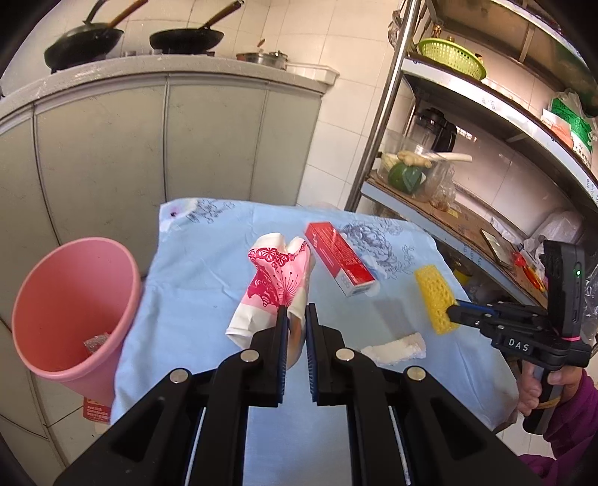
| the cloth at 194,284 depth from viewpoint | 10.0 inches. |
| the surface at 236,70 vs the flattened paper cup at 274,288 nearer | The flattened paper cup at 274,288. |
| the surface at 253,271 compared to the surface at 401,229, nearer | The surface at 253,271. |
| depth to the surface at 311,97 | 35.5 inches. |
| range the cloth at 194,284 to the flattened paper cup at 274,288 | 6.4 inches. |
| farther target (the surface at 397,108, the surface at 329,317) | The surface at 397,108. |
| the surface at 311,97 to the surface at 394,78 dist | 22.5 inches. |
